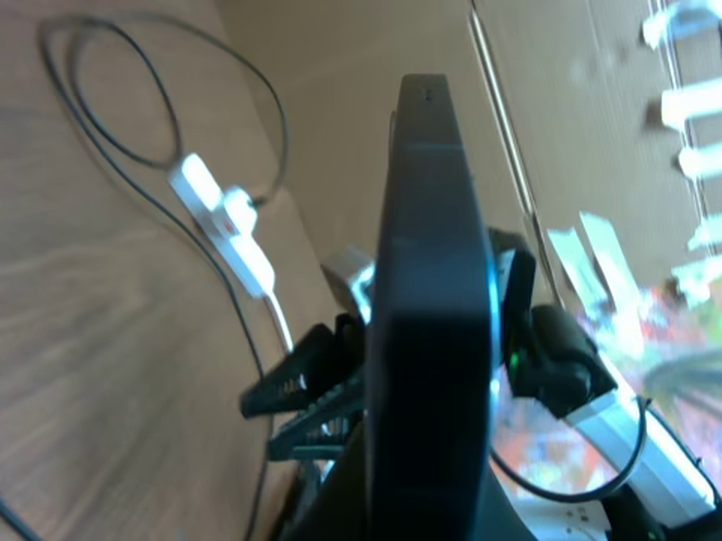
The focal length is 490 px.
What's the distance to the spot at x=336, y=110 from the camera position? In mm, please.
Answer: Roughly 944 millimeters from the viewpoint.
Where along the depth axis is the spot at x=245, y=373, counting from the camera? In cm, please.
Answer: Its depth is about 62 centimeters.
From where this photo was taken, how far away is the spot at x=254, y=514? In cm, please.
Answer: Maybe 54 centimeters.
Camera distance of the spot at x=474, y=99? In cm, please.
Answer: I'd estimate 90 centimeters.
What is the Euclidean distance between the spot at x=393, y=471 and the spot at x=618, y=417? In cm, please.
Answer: They're about 39 centimeters apart.
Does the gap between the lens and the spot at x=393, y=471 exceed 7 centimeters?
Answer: No.
